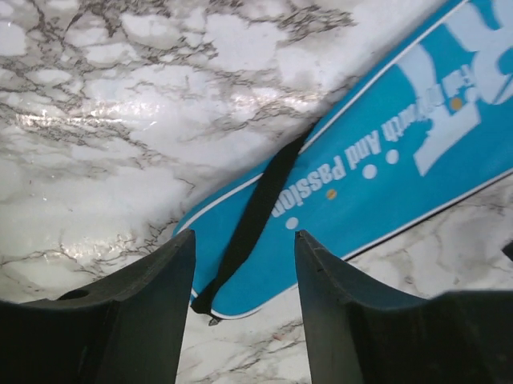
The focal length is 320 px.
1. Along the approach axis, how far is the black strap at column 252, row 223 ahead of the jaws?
That'd be 2.1 inches.
